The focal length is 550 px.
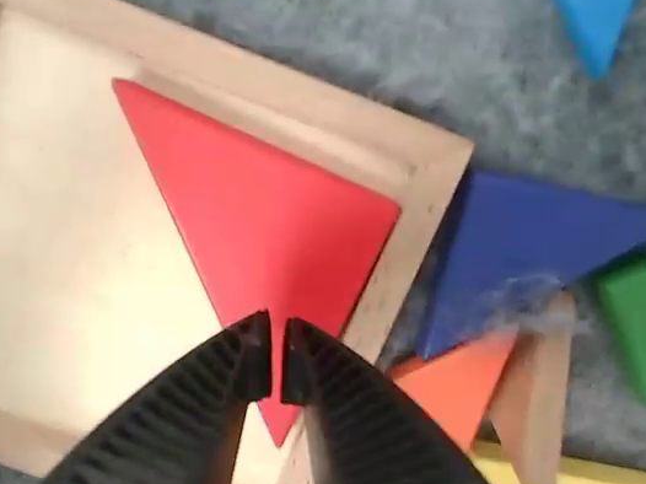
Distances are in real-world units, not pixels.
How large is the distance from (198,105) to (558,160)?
3.40 inches

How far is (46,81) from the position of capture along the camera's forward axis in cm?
13.6

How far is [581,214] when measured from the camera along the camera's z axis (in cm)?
12.5

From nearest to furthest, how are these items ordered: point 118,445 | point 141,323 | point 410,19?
point 118,445 → point 410,19 → point 141,323

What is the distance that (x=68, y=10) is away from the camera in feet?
0.417

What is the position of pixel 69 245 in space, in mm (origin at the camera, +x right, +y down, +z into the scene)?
(-66, 1, 145)

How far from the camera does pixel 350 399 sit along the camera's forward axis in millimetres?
97

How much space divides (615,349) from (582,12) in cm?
8.2

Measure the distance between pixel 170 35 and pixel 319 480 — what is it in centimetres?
9.9

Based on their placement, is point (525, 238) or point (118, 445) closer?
point (118, 445)

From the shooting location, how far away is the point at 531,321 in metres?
0.124

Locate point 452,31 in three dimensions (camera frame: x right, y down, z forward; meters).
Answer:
(0.029, -0.048, 0.126)

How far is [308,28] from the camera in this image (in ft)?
0.423

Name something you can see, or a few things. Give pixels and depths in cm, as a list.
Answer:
- large red triangle (262, 211): 13.3 cm
- dark blue triangle (525, 248): 12.7 cm
- orange triangle (459, 382): 13.6 cm

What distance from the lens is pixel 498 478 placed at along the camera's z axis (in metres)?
0.144

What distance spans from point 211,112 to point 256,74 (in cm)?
1.5

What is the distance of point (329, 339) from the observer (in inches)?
4.50

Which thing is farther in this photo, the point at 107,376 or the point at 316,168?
the point at 107,376
